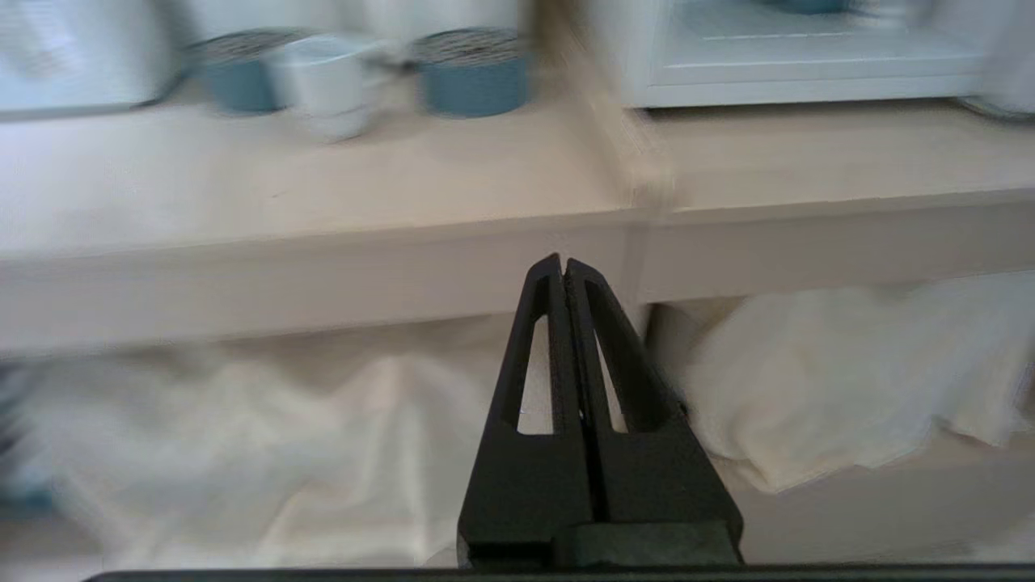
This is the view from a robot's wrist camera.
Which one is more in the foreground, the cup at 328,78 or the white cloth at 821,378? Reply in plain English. Of the two, the cup at 328,78 and the white cloth at 821,378, the one nearest the camera is the cup.
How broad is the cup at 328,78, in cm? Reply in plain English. The physical width of the cup at 328,78 comes out to 9.4 cm.
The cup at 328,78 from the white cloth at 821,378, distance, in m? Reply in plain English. Measured point to point, the cup at 328,78 and the white cloth at 821,378 are 0.705 m apart.
